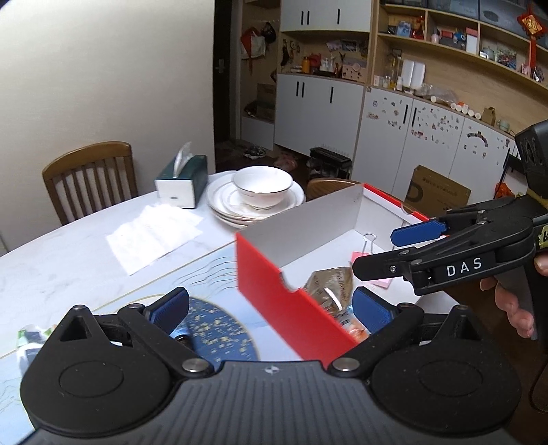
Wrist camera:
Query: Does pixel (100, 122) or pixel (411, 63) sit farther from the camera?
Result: Pixel (411, 63)
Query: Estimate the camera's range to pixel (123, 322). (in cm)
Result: 7.8 cm
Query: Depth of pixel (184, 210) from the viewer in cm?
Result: 53.8 cm
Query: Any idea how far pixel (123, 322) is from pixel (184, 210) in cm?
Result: 48.5 cm
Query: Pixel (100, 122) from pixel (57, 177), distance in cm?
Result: 31.5 cm
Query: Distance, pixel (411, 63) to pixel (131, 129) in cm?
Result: 205.5 cm
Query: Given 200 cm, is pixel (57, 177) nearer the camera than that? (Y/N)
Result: Y
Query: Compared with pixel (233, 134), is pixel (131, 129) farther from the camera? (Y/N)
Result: N
